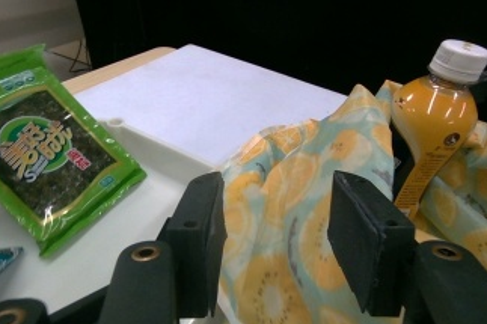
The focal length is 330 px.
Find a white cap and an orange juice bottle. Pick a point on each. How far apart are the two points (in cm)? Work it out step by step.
White cap: at (460, 61), depth ≈ 20.6 cm
Orange juice bottle: at (434, 116), depth ≈ 22.0 cm
Offset in the image plane ≈ 3.4 cm
Depth offset = 22.0 - 20.6 = 1.4 cm
Distance = √(offset in the image plane² + depth offset²) = √(3.4² + 1.4²) = 3.7 cm
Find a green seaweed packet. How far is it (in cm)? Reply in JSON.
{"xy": [11, 127], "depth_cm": 25.5}
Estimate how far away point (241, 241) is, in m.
0.17
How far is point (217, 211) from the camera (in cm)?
8.8
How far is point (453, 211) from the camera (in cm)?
26.3
